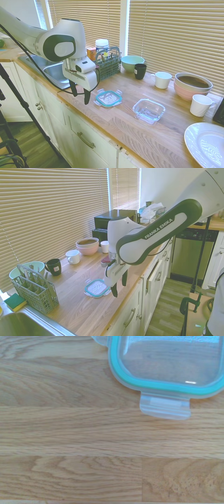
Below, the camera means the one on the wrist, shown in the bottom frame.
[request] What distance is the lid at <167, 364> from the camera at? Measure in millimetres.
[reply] I'd estimate 217 millimetres.
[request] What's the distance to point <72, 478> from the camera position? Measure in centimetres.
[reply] Approximately 21.1 centimetres.
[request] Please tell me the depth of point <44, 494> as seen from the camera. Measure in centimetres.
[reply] Approximately 21.1 centimetres.
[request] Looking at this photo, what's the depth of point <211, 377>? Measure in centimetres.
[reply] 21.5 centimetres.
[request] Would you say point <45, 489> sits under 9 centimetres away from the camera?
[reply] nope
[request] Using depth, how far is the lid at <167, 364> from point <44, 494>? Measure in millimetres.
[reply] It comes to 181 millimetres.
